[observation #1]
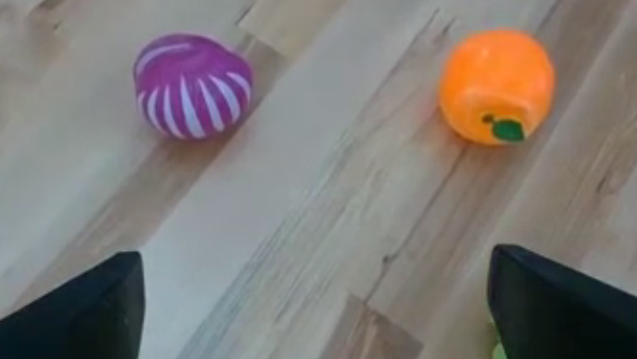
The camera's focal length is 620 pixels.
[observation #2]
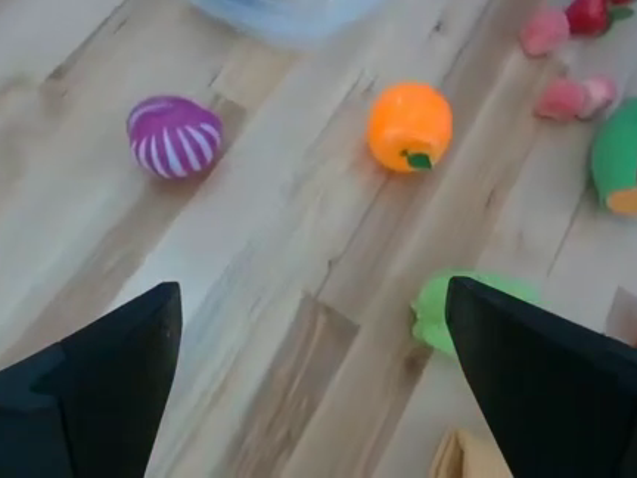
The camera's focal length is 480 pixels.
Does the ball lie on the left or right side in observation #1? left
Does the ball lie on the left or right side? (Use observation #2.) left
